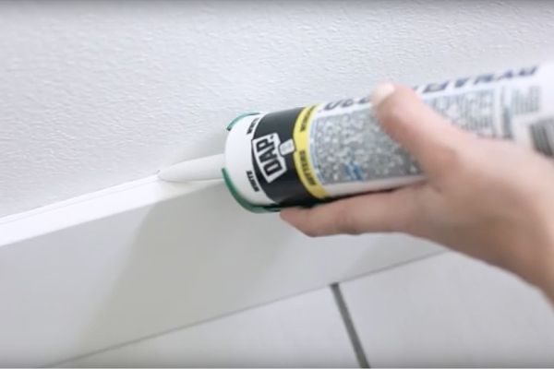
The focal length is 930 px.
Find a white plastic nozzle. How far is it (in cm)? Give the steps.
Pixel: (195, 170)
Edge pixels: (158, 176), (224, 163)
Apparent size = √((224 - 158)² + (176 - 163)²) = 67 px
Actual size ≈ 4.2 cm
Distance from the camera = focal length × actual size / apparent size = 930 × 4.2 / 67 = 58.3 cm
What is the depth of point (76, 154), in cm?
56.8
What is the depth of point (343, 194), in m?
0.524
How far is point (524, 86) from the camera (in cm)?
45.7
